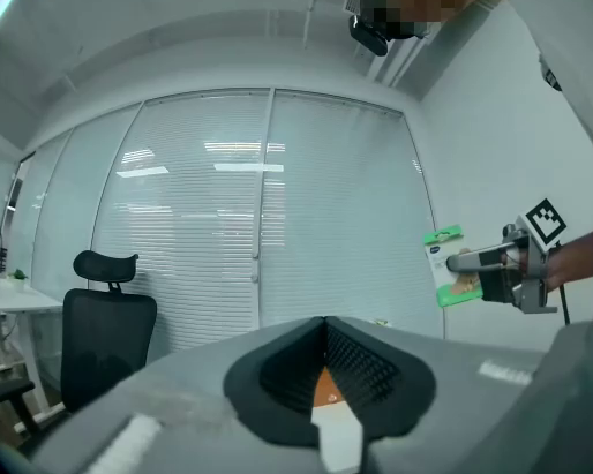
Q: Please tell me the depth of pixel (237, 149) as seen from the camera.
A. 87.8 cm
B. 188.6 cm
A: A
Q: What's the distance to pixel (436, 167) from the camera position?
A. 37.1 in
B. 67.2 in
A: A
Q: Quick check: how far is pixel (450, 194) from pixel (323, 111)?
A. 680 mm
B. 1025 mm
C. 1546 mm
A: B
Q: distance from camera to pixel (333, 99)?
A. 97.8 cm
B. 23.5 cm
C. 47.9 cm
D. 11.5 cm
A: A
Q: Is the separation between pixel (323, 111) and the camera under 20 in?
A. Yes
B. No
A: B
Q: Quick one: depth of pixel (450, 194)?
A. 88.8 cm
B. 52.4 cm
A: A
